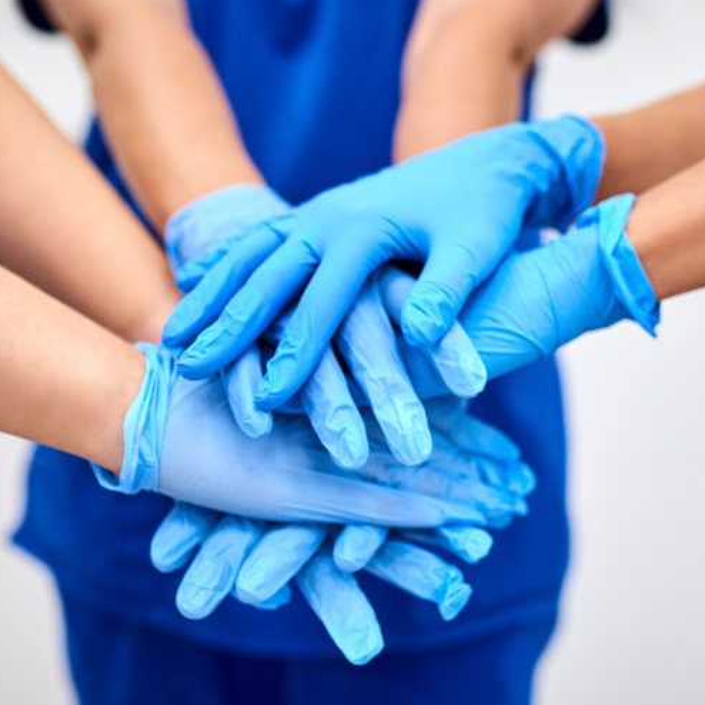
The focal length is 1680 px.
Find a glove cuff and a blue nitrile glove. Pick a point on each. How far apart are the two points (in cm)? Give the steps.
Glove cuff: pixel (143, 427), depth ≈ 71.5 cm
Blue nitrile glove: pixel (378, 231), depth ≈ 73.3 cm
Offset across the image ≈ 13.1 cm
Depth offset = 73.3 - 71.5 = 1.8 cm
Straight-line distance = sqrt(offset across the image^2 + depth offset^2) = sqrt(13.1^2 + 1.8^2) = 13.2 cm
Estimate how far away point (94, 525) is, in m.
0.863
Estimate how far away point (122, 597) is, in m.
0.862
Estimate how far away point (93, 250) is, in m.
0.816
